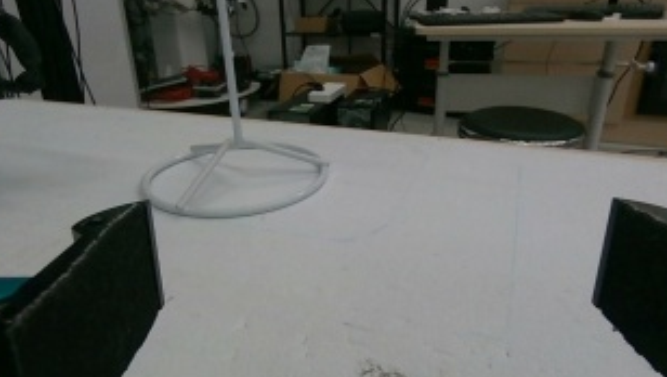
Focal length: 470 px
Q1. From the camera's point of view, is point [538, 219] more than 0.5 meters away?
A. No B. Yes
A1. A

